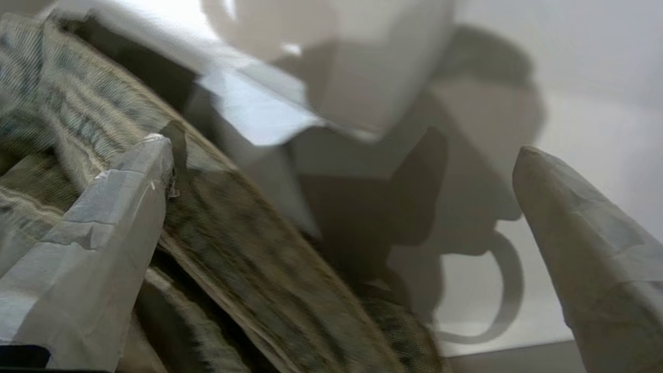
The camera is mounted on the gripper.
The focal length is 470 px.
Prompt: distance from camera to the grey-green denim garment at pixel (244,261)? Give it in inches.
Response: That's 6.2 inches.

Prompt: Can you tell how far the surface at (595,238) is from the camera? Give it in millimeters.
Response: Its depth is about 107 millimeters.

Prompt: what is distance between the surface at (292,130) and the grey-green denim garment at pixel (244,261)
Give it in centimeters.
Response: I get 6.2 centimeters.

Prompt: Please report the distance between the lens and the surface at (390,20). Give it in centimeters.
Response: 16.7 centimeters or so.

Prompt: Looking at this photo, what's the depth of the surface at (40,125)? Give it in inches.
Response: About 6.9 inches.

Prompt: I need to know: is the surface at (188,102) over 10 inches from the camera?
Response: no

